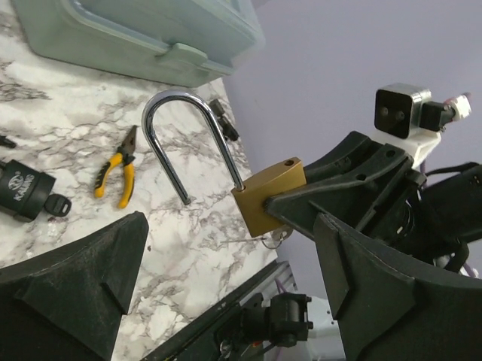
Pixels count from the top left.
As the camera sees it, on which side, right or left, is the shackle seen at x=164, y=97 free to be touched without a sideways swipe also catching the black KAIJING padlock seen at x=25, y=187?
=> Right
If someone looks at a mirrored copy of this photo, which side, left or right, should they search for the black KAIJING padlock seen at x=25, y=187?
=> Right
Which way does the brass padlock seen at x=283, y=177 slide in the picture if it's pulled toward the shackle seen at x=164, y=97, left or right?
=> Left
